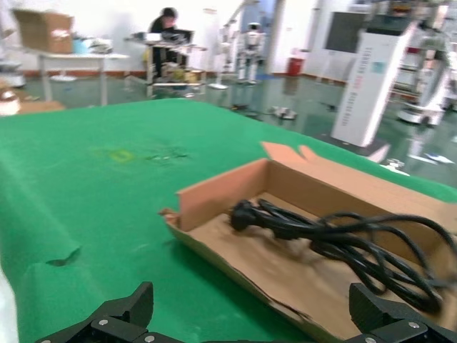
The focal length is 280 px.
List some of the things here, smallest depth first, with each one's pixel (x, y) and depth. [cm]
black power cable: [348, 238]; 26.1 cm
open cardboard box: [310, 290]; 27.4 cm
brown cardboard box: [26, 107]; 167.3 cm
white kiosk stand: [381, 48]; 204.5 cm
brown cardboard box: [46, 31]; 222.9 cm
black monitor: [188, 35]; 440.6 cm
white humanoid robot: [251, 43]; 589.6 cm
black monitor: [343, 33]; 631.7 cm
red bucket: [295, 64]; 691.2 cm

